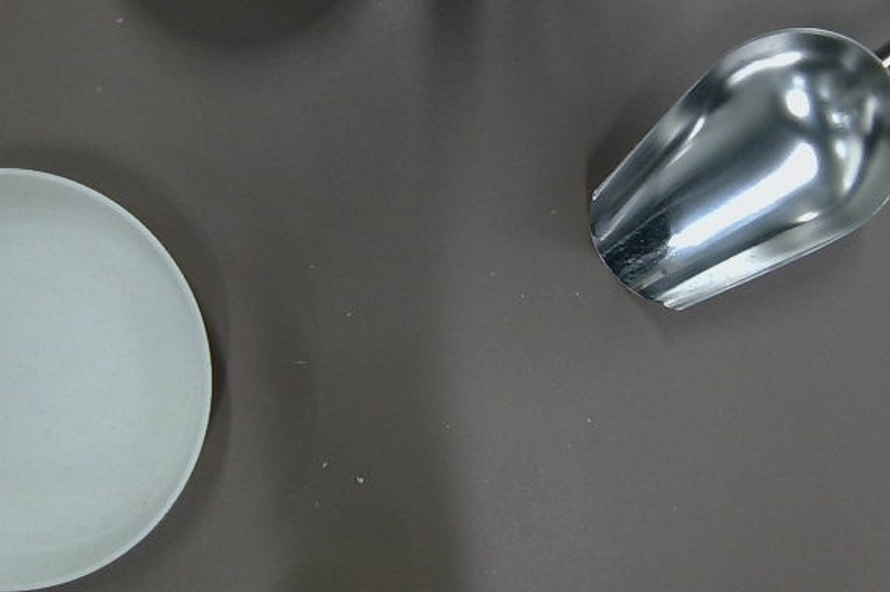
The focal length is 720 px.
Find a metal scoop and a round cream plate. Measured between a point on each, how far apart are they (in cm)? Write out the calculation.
Metal scoop: at (748, 167), depth: about 33.4 cm
Round cream plate: at (77, 384), depth: about 36.1 cm
Gap in the image plane: about 34.4 cm
Depth gap = 36.1 - 33.4 = 2.7 cm
Straight-line distance = sqrt(gap in the image plane^2 + depth gap^2) = sqrt(34.4^2 + 2.7^2) = 34.5 cm
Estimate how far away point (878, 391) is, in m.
0.357
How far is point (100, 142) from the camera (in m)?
0.364
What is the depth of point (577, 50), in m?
0.360
